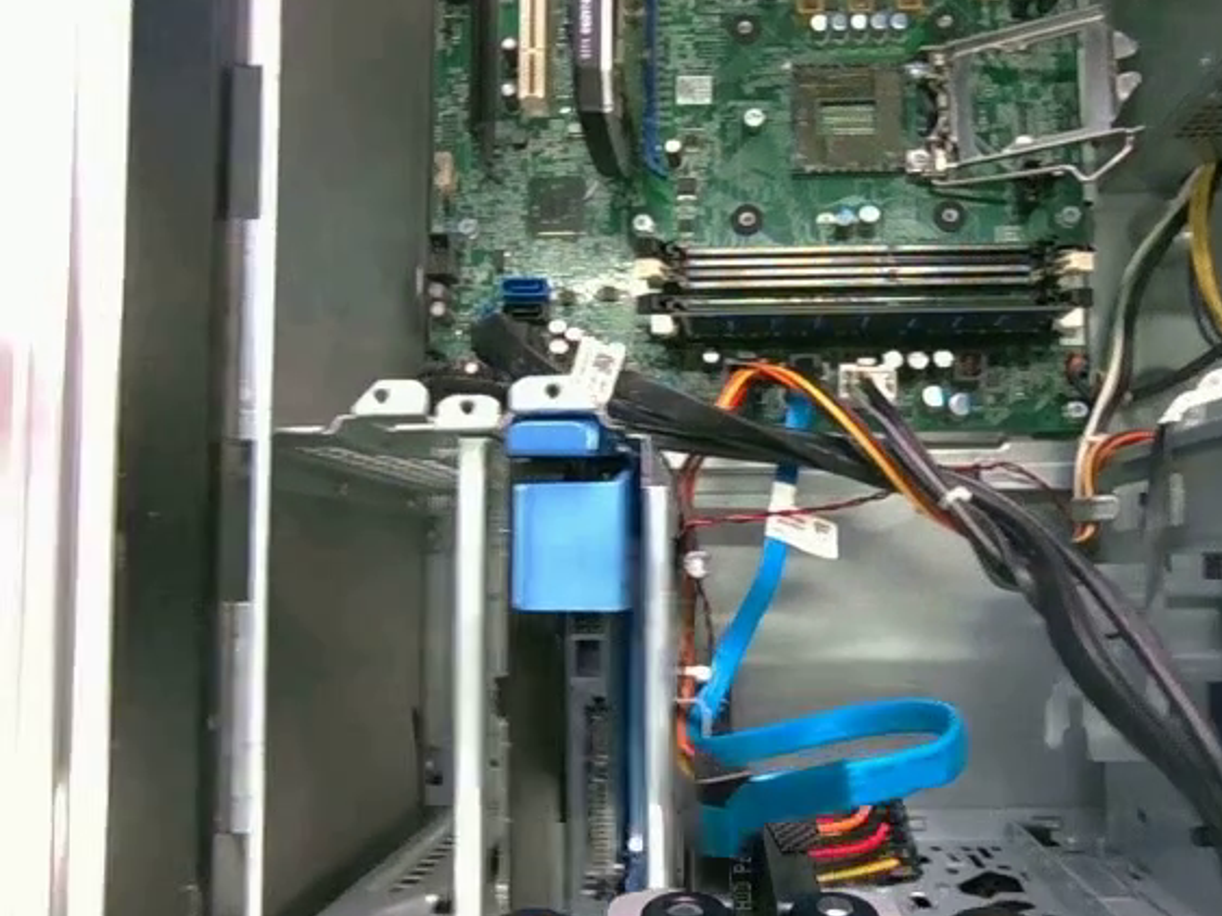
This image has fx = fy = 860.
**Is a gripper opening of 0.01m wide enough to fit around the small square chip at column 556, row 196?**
No.

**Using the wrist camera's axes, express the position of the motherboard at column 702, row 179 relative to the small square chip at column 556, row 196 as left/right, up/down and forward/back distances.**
Right: 0.055m, up: 0.006m and back: 0.002m.

